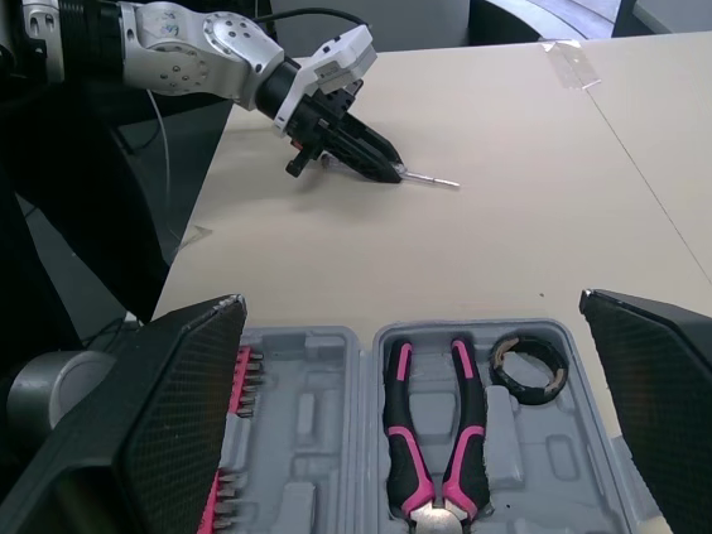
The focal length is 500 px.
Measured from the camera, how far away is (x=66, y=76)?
0.365 m

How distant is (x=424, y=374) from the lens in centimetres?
29.9

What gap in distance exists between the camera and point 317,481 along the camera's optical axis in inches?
10.17

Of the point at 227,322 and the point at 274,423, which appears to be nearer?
the point at 227,322

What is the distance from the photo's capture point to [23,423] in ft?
1.169

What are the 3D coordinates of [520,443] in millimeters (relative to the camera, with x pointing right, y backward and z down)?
(88, -265, 95)

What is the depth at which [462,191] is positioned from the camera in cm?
43.9

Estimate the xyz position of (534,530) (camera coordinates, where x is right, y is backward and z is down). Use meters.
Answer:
(0.084, -0.230, 0.124)

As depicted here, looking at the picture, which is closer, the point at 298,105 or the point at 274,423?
the point at 274,423

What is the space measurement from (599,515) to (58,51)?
0.437 m

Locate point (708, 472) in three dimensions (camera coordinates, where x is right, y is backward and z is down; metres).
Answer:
(0.047, -0.064, 0.027)

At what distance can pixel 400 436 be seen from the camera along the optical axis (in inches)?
10.44

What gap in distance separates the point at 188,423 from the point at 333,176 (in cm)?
41.1

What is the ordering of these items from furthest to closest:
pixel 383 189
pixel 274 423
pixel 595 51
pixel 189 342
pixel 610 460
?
pixel 595 51 → pixel 383 189 → pixel 274 423 → pixel 610 460 → pixel 189 342

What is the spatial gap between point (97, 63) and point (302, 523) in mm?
345

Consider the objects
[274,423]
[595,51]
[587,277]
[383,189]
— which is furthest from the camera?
[595,51]

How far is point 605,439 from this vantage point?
252 millimetres

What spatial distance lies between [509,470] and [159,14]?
40.0 centimetres

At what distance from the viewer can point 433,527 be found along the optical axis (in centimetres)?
23.3

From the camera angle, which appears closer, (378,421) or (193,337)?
(193,337)

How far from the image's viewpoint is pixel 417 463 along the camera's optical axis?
25.2 centimetres

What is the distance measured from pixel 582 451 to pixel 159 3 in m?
0.428

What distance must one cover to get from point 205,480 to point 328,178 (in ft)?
1.330
